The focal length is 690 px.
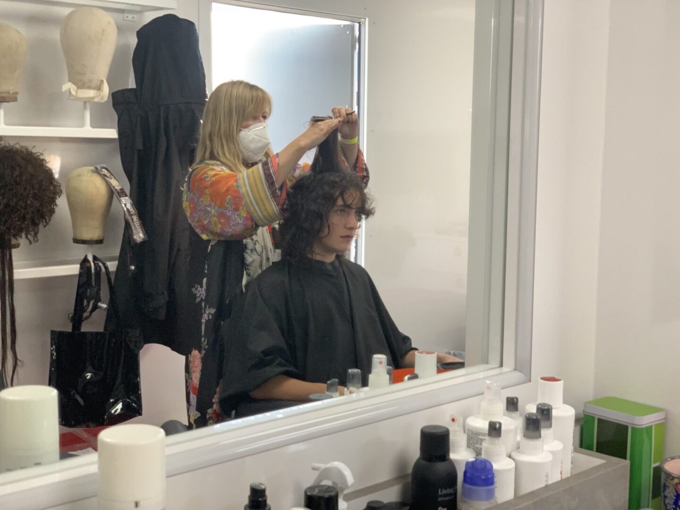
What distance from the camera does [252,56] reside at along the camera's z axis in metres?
1.64

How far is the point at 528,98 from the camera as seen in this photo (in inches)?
41.6

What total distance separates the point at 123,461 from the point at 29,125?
1.12 m

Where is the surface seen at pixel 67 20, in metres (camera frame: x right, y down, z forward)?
(-0.59, -0.51, 1.51)

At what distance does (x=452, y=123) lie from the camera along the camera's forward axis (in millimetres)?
1800

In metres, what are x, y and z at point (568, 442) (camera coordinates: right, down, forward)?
(0.32, 0.26, 0.95)

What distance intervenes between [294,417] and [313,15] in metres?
1.22

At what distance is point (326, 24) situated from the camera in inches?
70.0

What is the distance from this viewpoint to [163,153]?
66.5 inches

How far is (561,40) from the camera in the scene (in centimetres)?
110

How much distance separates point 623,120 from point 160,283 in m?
1.11

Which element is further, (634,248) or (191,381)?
(191,381)

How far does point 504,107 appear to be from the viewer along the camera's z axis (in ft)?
3.53

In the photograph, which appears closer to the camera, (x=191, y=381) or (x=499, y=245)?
(x=499, y=245)

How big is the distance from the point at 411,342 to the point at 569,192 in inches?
17.5

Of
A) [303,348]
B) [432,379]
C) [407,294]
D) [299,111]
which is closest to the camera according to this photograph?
[432,379]

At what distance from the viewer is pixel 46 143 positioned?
1.54 metres

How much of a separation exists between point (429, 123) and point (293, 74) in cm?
49

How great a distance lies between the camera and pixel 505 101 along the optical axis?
3.53ft

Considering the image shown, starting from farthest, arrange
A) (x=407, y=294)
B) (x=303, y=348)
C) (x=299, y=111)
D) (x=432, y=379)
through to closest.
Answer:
1. (x=407, y=294)
2. (x=299, y=111)
3. (x=303, y=348)
4. (x=432, y=379)

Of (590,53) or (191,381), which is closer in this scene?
(590,53)

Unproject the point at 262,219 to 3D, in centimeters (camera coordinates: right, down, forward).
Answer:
(-14, -7, 126)

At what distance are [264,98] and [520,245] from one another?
0.69m
